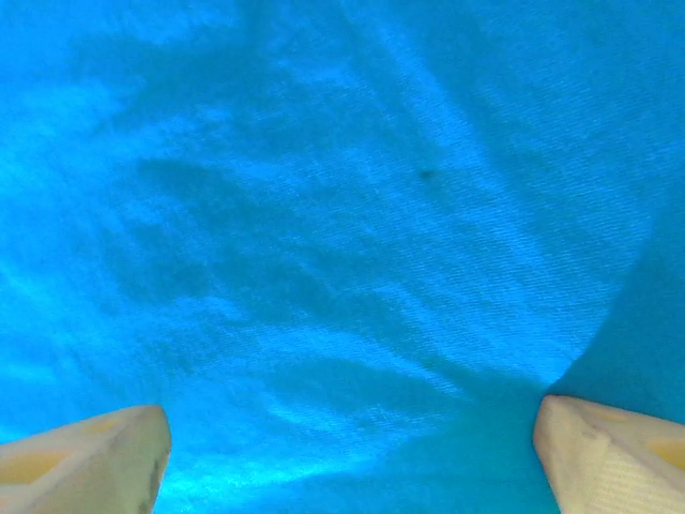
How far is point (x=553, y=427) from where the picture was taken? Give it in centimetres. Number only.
8.7
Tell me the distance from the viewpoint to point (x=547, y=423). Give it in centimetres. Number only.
8.9
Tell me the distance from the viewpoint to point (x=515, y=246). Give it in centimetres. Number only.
8.1
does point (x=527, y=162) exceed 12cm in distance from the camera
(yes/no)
no
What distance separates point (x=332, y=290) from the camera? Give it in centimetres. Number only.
8.8
